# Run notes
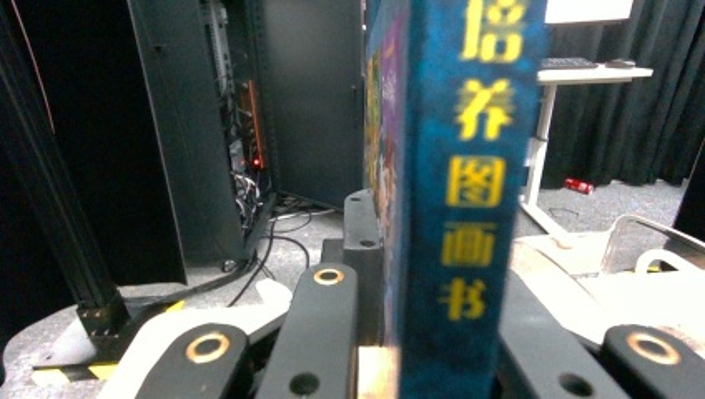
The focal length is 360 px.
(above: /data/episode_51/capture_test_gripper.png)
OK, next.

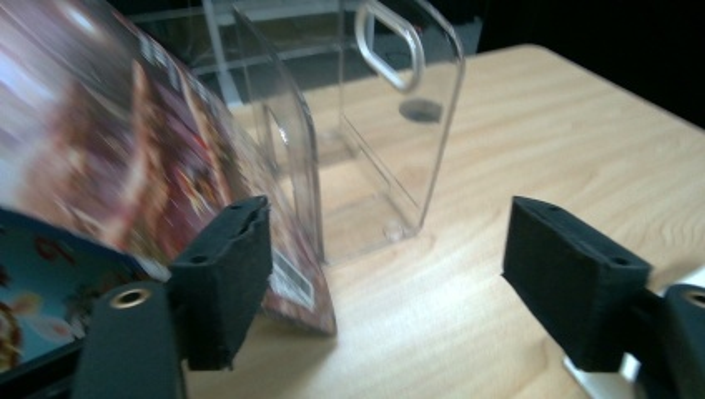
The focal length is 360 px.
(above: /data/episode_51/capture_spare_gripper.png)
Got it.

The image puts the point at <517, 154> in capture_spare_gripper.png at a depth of 0.34m.
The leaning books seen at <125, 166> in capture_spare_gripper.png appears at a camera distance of 0.12m.
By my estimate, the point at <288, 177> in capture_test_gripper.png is 1.93m from the camera.
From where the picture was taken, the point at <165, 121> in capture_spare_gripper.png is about 0.17m away.
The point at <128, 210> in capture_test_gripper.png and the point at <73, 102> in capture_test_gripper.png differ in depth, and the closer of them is the point at <73, 102> in capture_test_gripper.png.
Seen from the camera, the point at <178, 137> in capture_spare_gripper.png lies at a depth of 0.17m.
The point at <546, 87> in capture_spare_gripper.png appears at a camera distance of 0.44m.
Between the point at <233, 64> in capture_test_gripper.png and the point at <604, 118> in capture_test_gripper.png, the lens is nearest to the point at <233, 64> in capture_test_gripper.png.
